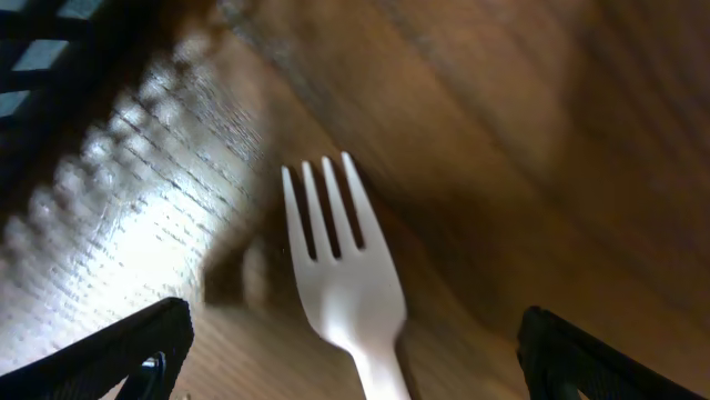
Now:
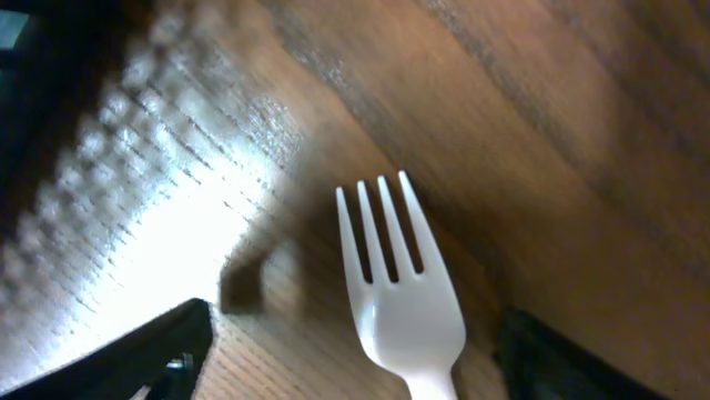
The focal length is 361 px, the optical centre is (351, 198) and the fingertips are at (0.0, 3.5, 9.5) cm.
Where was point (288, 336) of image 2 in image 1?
[258, 329]
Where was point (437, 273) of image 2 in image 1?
[377, 248]
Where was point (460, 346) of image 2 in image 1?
[400, 317]
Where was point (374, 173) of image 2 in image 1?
[319, 155]
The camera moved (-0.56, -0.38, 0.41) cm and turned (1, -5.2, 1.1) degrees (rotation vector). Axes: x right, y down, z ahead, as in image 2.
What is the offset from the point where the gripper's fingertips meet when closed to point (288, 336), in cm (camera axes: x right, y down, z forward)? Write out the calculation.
In image 1: (258, 329)
Lens distortion: small
Without the rotation = (258, 329) rotated by (-1, 5.2, -1.1) degrees = (294, 335)
Shift in x = 294 - 288 = 6 px, too small to triangulate
Depth by eye ≈ 10.5 cm
Right of the camera = (x - centre x) * depth / focal length = (288 - 351) * 10.5 / 361 = -1.8 cm
Down from the camera = (y - centre y) * depth / focal length = (336 - 198) * 10.5 / 361 = 4.0 cm
From the fingertips = (right, down, depth) - fingertips = (-1.8, 4.0, 10.5) - (0.0, 3.5, 9.5) = (-1.8, 0.5, 1.0) cm
Would the fingertips close on that exact spot? maybe
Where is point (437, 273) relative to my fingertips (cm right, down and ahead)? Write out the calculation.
In image 1: (377, 248)
Lens distortion: small
Without the rotation = (377, 248) rotated by (-1, 5.2, -1.1) degrees = (411, 254)
Shift in x = 411 - 437 = -26 px
Pixels from centre = 411 - 351 = 60 px
Depth = (focal length * move right - pixels from centre * move ahead) / shift = (361 * (-0.56) - 60 * 0.41) / (-26) = (-202.16 - 24.6) / (-26) = -226.76 / (-26) = 8.7 cm
Right of the camera = (x - centre x) * depth / focal length = (437 - 351) * 8.7 / 361 = 2.1 cm
Down from the camera = (y - centre y) * depth / focal length = (273 - 198) * 8.7 / 361 = 1.8 cm
From the fingertips = (right, down, depth) - fingertips = (2.1, 1.8, 8.7) - (0.0, 3.5, 9.5) = (2.1, -1.7, -0.8) cm
Would the fingertips close on that exact spot? no
